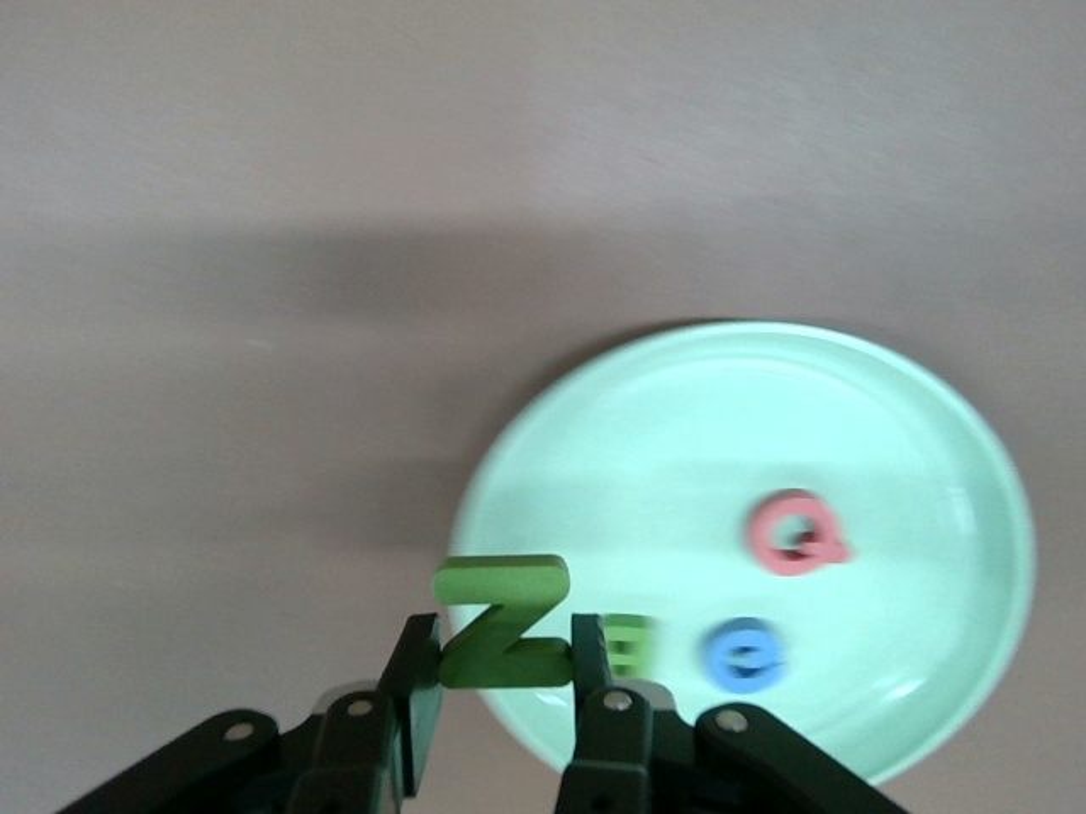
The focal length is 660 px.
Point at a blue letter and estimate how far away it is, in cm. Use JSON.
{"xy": [745, 652], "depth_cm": 25.6}
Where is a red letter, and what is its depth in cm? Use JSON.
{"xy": [796, 531], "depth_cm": 24.5}
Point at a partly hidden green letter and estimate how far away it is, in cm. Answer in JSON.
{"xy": [626, 645], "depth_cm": 26.1}
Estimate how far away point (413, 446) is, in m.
0.25
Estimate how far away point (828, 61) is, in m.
0.20
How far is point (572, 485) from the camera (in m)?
0.25
